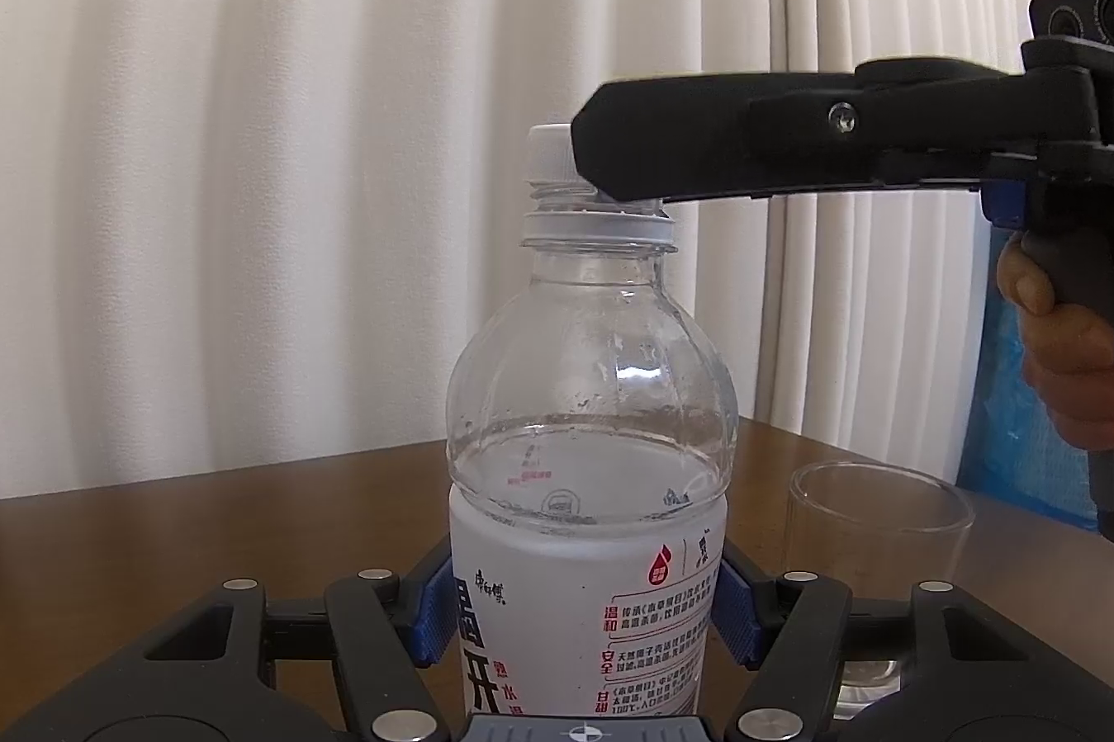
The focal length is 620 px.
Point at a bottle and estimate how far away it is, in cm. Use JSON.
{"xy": [593, 404], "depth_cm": 10.9}
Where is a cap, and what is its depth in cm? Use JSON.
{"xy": [588, 218], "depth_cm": 10.5}
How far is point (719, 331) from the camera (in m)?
0.74
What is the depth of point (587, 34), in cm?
53.4
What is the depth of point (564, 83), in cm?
54.3
